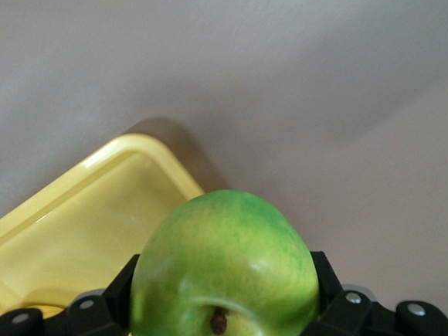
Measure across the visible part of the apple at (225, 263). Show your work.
Physical size: about 7.2 cm
Endpoints: (137, 263), (313, 263)
Apparent size = 313 - 137 = 176 px
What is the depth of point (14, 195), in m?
0.308
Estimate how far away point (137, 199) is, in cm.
31.0
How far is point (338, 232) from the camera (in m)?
0.339
